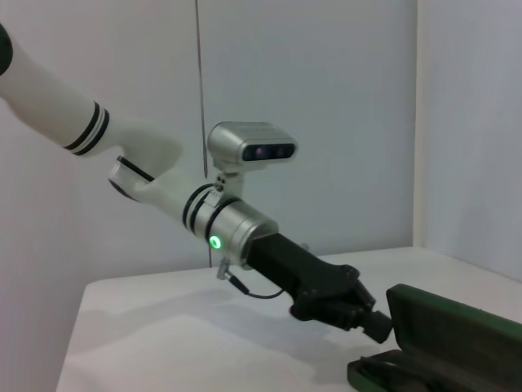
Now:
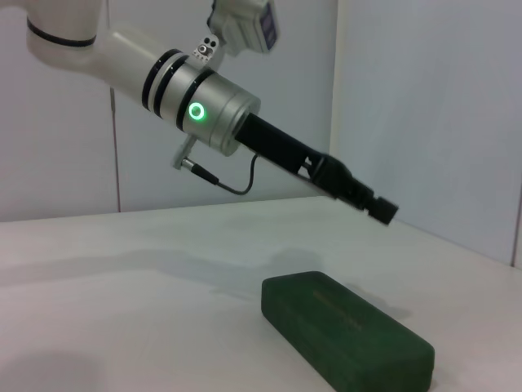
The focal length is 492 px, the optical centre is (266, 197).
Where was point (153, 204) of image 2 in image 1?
hidden
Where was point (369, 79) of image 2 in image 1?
[453, 129]
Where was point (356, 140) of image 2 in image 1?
[442, 190]
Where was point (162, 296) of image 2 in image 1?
[260, 351]
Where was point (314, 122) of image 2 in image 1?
[396, 172]
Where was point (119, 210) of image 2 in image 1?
[210, 265]
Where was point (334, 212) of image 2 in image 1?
[423, 264]
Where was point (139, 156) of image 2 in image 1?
hidden
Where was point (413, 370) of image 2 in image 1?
out of view
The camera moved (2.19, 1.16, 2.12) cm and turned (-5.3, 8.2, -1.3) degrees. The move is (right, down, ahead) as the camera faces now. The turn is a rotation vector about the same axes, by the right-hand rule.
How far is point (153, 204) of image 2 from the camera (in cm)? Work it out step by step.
Same point in image 1: hidden, so can't triangulate
Depth ≈ 85.3 cm
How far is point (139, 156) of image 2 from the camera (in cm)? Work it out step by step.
Same point in image 1: hidden, so can't triangulate
Depth ≈ 81.8 cm
